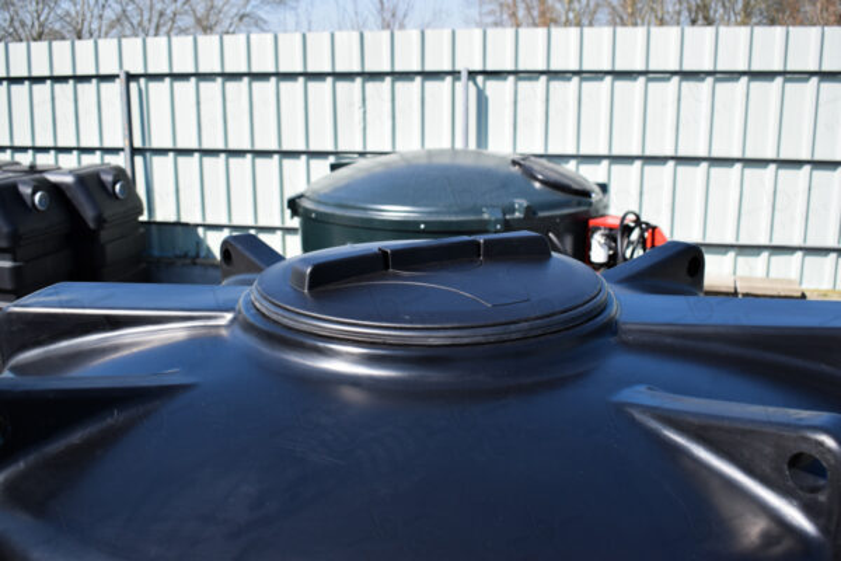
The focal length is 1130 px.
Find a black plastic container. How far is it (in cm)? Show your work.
Location: (449, 201)
Edges: (289, 201), (606, 198)
Apparent span = √((606 - 289)² + (201 - 198)²) = 317 px
Actual span ≈ 129.0 cm
Distance from the camera = focal length · actual span / apparent span = 1130 · 129.0 / 317 = 459.8 cm
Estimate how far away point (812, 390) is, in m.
2.97
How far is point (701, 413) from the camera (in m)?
2.71
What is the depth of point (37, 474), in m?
2.77
